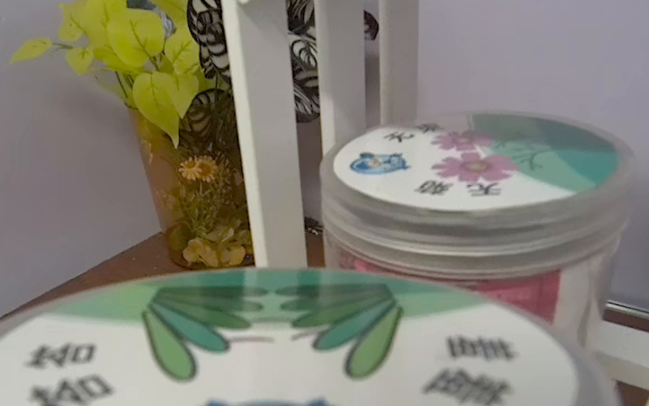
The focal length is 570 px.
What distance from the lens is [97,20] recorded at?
544 millimetres

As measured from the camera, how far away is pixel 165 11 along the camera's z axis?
548mm

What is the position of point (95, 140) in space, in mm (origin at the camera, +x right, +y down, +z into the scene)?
(-270, -67, 655)

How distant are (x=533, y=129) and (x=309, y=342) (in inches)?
5.77

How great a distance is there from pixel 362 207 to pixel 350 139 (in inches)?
2.13

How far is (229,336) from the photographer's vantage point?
7.6cm

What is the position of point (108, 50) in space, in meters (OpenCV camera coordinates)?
(-0.200, -0.129, 0.527)

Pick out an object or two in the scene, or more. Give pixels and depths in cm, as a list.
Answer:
- seed container (269, 396): 6.3 cm

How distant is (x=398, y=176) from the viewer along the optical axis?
174 millimetres

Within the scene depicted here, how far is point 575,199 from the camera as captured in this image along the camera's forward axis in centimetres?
15.4

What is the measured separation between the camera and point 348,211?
0.563 feet

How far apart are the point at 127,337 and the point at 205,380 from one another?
1.6 centimetres

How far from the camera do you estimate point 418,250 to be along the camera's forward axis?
0.16 m

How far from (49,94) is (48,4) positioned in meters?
0.08

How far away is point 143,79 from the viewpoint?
503 mm
